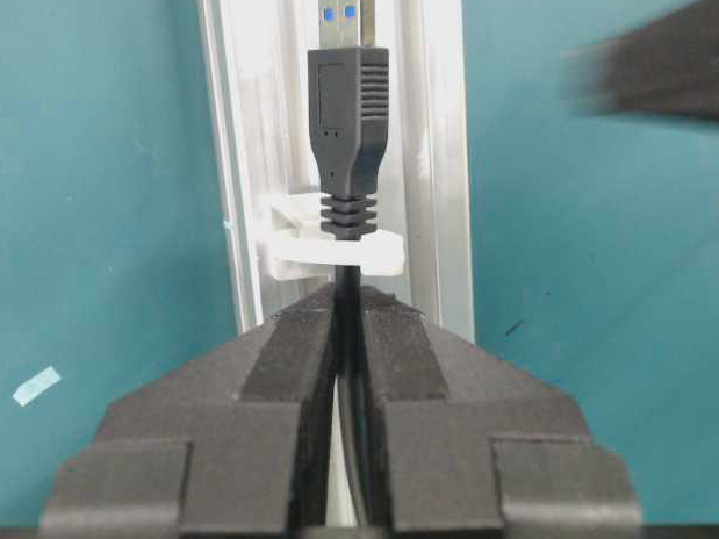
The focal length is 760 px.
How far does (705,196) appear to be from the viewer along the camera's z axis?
0.843ft

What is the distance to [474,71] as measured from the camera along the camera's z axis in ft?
0.71

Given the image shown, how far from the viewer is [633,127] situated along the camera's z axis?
24.0 cm

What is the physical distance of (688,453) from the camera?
11.03 inches

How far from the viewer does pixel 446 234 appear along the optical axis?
19.3 centimetres

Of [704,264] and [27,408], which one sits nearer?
[27,408]

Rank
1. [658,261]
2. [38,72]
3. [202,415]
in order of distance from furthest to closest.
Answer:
1. [658,261]
2. [38,72]
3. [202,415]

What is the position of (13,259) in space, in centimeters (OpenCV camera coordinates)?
(-8.4, -0.2, 18.2)

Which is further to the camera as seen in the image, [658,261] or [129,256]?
[658,261]

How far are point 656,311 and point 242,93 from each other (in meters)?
0.17

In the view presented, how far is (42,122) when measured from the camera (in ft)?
0.58

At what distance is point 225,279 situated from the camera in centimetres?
20.3

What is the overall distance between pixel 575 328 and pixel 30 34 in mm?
181

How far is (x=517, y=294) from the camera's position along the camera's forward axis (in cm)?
23.8

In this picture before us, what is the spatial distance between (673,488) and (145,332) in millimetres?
203

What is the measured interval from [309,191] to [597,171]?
10.6 cm

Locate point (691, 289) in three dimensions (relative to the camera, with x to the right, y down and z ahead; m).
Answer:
(0.115, 0.007, 0.263)

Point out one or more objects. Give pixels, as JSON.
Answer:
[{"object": "cable", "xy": [352, 273]}]
